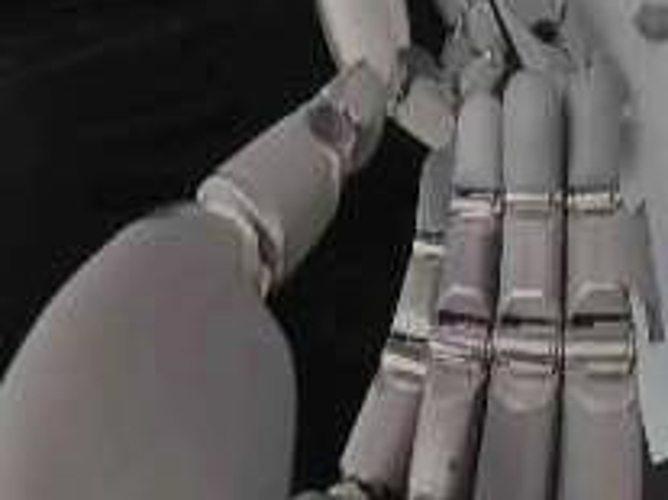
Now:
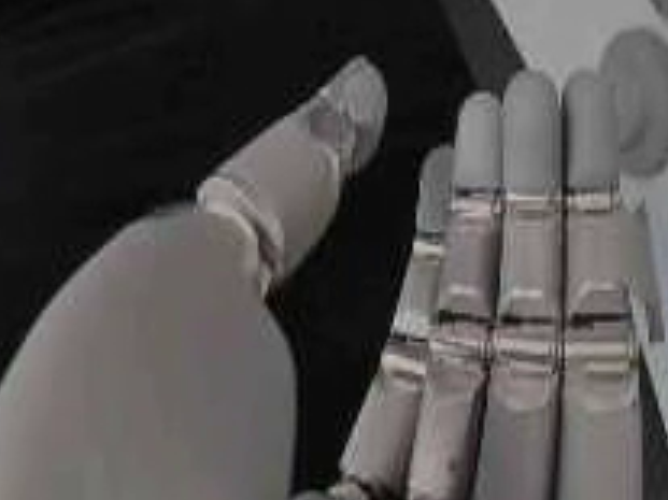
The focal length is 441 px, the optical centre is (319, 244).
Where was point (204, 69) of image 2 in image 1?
[217, 59]
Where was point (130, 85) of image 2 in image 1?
[143, 72]
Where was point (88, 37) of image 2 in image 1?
[103, 23]
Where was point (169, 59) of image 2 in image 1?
[182, 48]
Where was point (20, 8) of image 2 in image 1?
out of view
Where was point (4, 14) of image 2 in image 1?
out of view
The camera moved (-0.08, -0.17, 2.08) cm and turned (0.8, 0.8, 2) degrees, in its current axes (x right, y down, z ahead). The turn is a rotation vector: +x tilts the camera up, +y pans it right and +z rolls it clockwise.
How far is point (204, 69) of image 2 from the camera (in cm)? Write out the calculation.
Match in image 1: (217, 59)
Lens distortion: too large to triangulate
Depth by eye ≈ 101.3 cm
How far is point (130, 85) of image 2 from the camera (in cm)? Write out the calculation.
Match in image 1: (143, 72)
Lens distortion: too large to triangulate
Depth by eye ≈ 100.7 cm
